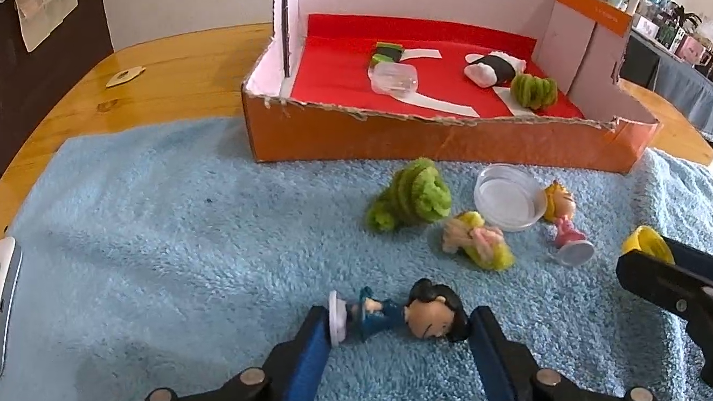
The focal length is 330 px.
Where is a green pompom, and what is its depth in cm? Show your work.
Position in the image: (413, 199)
Edges: (391, 177), (417, 226)
Size in pixels = sqrt((417 - 391)^2 + (226 - 177)^2) = 55 px
Real size ≈ 2.4 cm
Depth = focal length * real size / size in pixels = 330 * 2.4 / 55 = 14.4 cm
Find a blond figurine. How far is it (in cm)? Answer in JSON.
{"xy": [561, 215], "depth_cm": 16.5}
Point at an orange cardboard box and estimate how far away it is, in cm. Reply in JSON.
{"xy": [443, 139], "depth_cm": 17.0}
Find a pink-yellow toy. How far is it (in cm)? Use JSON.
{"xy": [478, 239], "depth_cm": 14.2}
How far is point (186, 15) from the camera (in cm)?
88.8
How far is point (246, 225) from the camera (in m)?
0.147
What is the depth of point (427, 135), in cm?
16.4
